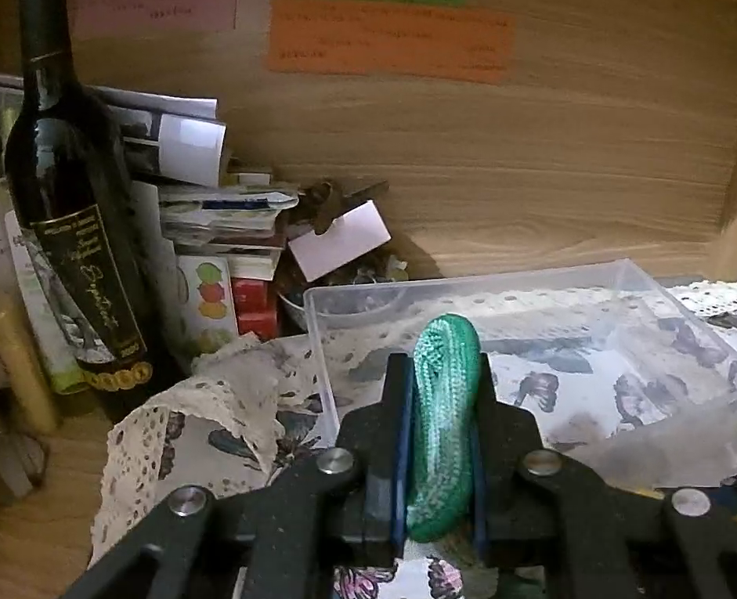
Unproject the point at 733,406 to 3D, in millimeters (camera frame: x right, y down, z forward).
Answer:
(213, 72, 222)

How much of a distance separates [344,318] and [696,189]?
436 millimetres

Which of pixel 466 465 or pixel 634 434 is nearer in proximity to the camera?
pixel 466 465

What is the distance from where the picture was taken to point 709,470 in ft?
0.826

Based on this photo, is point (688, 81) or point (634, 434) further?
point (688, 81)

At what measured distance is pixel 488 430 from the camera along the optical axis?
0.090 metres

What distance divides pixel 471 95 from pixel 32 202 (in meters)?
0.347

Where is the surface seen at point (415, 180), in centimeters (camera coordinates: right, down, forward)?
(4.1, -10.6, 41.9)

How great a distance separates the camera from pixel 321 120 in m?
0.381

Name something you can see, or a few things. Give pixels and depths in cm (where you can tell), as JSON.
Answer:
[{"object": "green knitted cloth", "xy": [445, 431], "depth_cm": 9.1}, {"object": "dark wine bottle", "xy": [73, 220], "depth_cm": 20.4}, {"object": "clear plastic bin", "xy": [597, 361]}]

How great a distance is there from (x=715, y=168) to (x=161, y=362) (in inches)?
23.25

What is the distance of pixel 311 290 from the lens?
304 mm

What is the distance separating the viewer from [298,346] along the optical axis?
0.322 metres

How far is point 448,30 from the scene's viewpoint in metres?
0.349

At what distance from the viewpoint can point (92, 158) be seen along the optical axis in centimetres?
21.0

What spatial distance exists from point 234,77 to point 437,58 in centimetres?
17.1

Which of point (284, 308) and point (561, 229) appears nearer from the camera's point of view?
point (284, 308)

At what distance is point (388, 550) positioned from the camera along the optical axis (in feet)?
0.224
